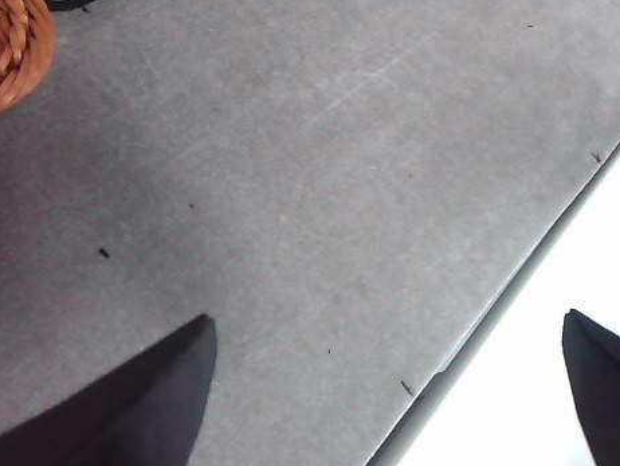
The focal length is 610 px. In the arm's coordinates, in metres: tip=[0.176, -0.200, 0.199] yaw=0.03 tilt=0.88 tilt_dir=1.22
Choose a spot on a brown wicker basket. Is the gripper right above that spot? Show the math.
Brown wicker basket: pixel (3, 36)
Spot straight below the gripper: (233, 407)
Gap right in the image ≈ -0.107 m
Gap up in the image ≈ 0.119 m
Image right, in the arm's axes = (cos(yaw), sin(yaw)) = (cos(0.03), sin(0.03)) = (1.000, 0.030)
Image up, in the arm's axes = (-sin(yaw), cos(yaw)) = (-0.030, 1.000)
Move = gap right × image right + gap up × image up = -0.107 × (1.000, 0.030) + 0.119 × (-0.030, 1.000) = (-0.111, 0.116) m
Target = tip + move = (0.176, -0.200) + (-0.111, 0.116) = (0.065, -0.084) m
Distance to move = √((-0.111)² + 0.116²) = 0.161 m
Lined up (within 0.02 m)? 0.161 ≥ 0.02, so no
